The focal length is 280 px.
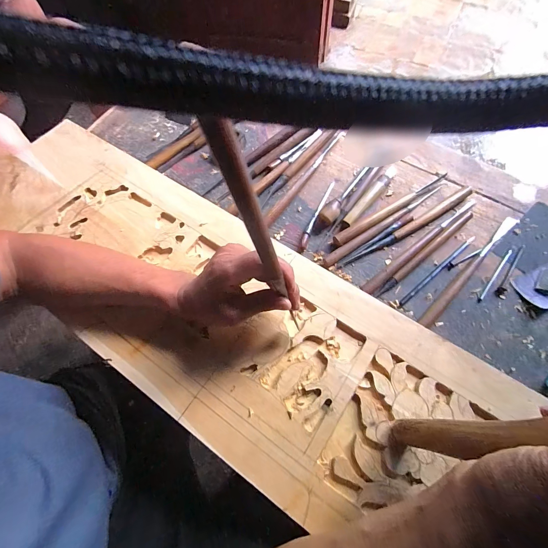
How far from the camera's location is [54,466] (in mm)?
299

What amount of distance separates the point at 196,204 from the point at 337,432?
36.5 centimetres

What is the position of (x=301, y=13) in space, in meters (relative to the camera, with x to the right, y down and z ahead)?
(0.112, -1.080, 1.176)

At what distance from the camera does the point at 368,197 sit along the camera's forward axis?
0.48 metres

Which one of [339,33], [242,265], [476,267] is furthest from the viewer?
[339,33]

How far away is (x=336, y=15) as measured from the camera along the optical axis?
1.44 m

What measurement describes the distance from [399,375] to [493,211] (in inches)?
13.30

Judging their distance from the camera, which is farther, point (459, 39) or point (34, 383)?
point (459, 39)

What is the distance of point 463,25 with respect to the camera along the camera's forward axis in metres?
1.61

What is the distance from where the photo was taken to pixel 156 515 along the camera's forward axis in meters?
0.38

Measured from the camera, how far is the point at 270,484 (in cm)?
30.6

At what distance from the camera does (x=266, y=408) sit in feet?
1.09

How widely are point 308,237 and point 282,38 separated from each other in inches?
50.36

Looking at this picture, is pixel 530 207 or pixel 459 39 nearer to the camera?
pixel 530 207

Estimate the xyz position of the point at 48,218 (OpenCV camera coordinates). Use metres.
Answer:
(-0.347, -0.086, 0.438)

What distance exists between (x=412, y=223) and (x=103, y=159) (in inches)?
20.61

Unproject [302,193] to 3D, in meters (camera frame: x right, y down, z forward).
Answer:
(0.052, -0.142, 0.505)

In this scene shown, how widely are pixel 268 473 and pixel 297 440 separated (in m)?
0.04

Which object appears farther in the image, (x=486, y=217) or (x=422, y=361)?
(x=486, y=217)

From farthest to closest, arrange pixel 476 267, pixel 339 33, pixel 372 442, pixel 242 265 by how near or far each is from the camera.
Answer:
pixel 339 33 > pixel 476 267 > pixel 372 442 > pixel 242 265

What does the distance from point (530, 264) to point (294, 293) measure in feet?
1.29

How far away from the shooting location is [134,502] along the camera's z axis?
1.308 feet

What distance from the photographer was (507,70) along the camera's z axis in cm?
133.5
